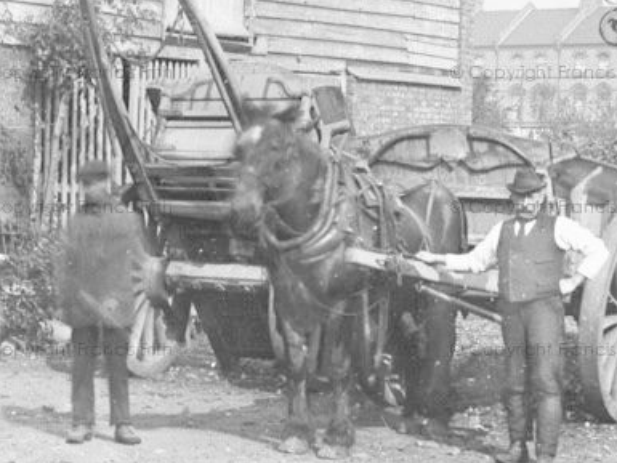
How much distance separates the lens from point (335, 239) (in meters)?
7.33

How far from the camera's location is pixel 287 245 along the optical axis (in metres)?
7.21

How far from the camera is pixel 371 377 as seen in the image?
8889 mm

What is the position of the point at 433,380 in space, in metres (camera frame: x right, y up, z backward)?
(0.83, -0.98, -8.47)

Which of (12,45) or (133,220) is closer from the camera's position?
(133,220)

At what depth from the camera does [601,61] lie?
7041 cm

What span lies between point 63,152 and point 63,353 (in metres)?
3.49

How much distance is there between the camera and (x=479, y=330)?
13337 mm

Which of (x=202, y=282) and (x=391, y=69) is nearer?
(x=202, y=282)

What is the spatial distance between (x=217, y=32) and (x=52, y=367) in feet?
22.5

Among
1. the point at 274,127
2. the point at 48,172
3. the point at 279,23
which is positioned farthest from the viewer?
the point at 279,23

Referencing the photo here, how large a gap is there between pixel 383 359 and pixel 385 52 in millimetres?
10186

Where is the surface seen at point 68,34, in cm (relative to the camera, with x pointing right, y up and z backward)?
(-263, 216, -1409)

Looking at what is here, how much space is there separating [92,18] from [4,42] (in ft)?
19.3

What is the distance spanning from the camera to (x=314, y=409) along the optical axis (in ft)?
30.4

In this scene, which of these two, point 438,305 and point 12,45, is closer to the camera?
point 438,305

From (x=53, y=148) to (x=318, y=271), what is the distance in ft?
24.1

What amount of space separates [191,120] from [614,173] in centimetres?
311

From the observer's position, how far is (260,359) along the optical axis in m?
10.1

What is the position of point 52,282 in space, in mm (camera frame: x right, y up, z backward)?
(-2327, -465, -11717)

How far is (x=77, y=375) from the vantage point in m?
7.54

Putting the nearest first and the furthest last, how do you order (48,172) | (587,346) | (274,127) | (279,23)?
(274,127), (587,346), (48,172), (279,23)

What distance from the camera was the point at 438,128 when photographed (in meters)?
9.63
